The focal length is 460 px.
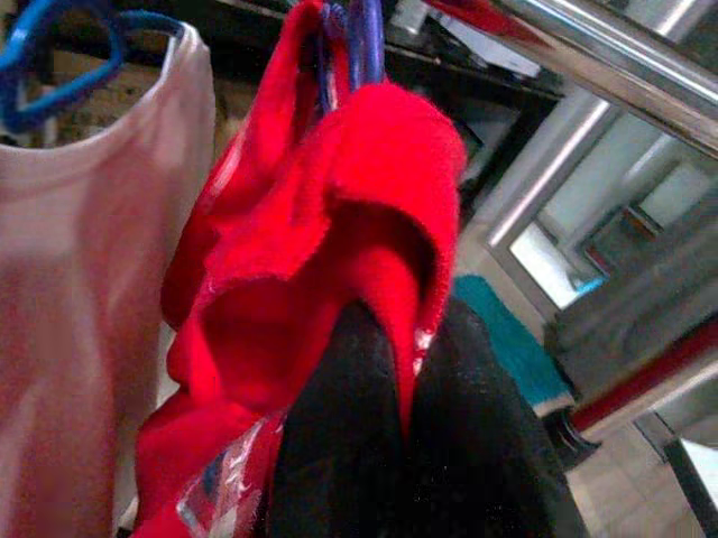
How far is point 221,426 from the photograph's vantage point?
0.391 ft

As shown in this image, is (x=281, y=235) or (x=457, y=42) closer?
(x=281, y=235)

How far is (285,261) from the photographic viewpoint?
7.7 cm

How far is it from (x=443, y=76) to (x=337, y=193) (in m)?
0.981

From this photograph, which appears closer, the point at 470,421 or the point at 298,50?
the point at 470,421

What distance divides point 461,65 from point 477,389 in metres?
1.013

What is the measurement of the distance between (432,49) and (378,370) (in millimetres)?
997

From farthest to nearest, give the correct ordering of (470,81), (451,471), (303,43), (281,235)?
(470,81) → (303,43) → (281,235) → (451,471)

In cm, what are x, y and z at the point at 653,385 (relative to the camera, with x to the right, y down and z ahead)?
(16.6, 6.9, 25.2)

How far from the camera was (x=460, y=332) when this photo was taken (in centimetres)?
6.7

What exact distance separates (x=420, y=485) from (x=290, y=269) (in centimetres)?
3.9

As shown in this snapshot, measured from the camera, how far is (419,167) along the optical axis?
0.069m

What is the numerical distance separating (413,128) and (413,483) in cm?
5.3

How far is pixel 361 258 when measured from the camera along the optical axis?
7.4cm

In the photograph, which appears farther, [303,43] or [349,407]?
[303,43]

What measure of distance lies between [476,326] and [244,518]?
0.045 meters

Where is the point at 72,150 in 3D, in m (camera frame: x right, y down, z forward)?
(-0.104, -0.041, 0.163)

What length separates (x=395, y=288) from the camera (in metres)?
0.069

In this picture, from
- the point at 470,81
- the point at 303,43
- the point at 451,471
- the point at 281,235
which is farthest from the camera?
the point at 470,81

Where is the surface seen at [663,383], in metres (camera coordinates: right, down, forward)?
(0.169, 0.067, 0.248)

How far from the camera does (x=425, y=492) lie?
5.9 centimetres

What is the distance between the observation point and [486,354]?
0.216ft

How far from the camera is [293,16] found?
0.153 meters
